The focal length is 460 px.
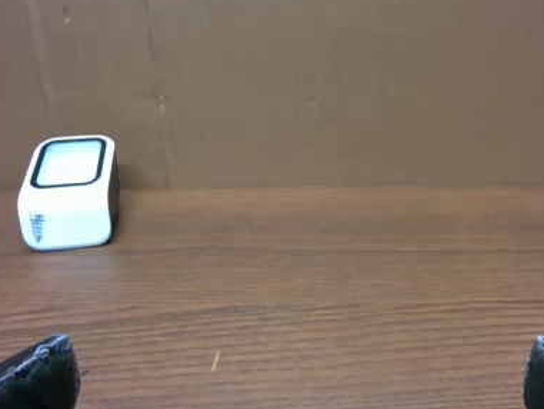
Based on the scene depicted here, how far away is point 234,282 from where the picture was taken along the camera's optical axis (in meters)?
0.450

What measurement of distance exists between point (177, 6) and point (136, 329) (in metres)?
0.380

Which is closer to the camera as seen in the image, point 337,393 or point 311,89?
point 337,393

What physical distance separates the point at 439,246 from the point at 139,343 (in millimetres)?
317

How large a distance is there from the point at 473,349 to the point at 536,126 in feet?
1.269

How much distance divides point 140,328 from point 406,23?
0.455 meters

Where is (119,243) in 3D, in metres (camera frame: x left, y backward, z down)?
(0.168, -0.524, 0.043)

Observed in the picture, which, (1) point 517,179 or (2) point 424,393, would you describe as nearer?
(2) point 424,393

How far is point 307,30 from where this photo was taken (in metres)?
0.564

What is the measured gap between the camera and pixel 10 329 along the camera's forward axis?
1.303 feet

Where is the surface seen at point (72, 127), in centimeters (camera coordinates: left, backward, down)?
(26.6, -63.0, -10.2)

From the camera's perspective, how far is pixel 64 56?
58.9 cm

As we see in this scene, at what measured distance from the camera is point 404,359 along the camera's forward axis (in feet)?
1.150

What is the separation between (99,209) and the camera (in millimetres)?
501

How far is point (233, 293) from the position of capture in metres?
0.434

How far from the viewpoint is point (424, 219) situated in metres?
0.551

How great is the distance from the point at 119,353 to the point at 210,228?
207 millimetres

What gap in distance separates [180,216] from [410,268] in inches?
11.10

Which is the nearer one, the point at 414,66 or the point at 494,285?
the point at 494,285

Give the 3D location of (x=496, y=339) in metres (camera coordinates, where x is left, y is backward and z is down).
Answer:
(-0.181, -0.366, 0.109)

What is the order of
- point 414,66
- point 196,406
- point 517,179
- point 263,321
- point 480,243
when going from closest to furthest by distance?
1. point 196,406
2. point 263,321
3. point 480,243
4. point 414,66
5. point 517,179

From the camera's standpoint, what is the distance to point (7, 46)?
1.926 ft

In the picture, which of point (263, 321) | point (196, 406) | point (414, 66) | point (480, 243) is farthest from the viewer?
point (414, 66)
